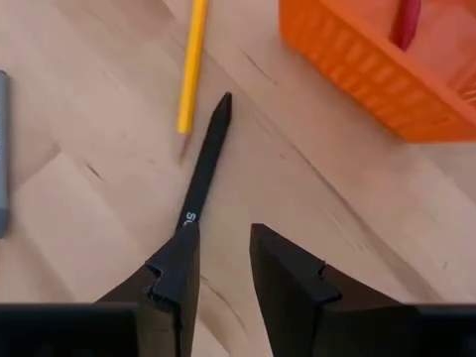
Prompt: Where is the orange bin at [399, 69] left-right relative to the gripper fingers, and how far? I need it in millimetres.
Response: Maybe 60 millimetres right.

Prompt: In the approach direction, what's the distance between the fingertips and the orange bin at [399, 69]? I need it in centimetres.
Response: Close to 2.4 centimetres.

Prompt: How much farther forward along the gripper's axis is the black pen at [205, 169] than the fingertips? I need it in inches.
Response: About 2.2 inches along the axis.

